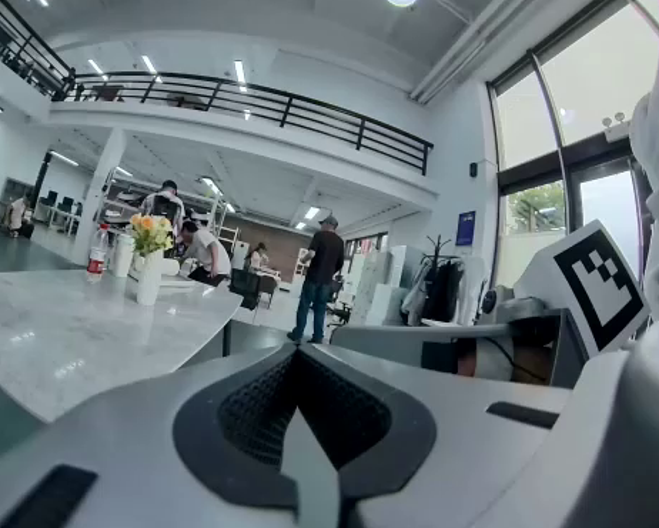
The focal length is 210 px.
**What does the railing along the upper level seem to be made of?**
Black-painted metal

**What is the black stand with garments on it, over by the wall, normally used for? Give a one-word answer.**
Hanging

**Let me know the depth of the spot at <484, 139>. Use cm.**
254.6 centimetres.

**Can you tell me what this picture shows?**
It shows a bright, two-level open workspace with several people in it, seen past a dark gripper, with flowers on a pale table at left and tall windows at right.

**What depth would a depth sensor at the camera report for the spot at <350, 159> in cm?**
299.2 centimetres.

**Find the distance between the vase at pixel <150, 281> and the camera. Use cm.**
58.4 centimetres.

**For this image, determine the depth of the spot at <110, 271>. Use cm.**
70.5 centimetres.

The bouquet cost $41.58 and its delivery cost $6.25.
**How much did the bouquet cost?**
The bouquet cost $41.58.

